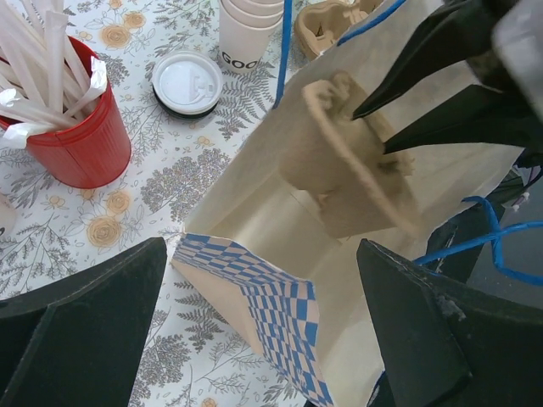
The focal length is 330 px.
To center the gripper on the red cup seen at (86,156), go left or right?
left
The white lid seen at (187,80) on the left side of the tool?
yes
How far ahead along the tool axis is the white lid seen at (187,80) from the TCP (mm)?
345 millimeters
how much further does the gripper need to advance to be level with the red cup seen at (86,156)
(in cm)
17.1 centimeters
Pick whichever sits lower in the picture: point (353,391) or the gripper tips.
point (353,391)
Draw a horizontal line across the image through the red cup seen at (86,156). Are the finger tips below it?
yes
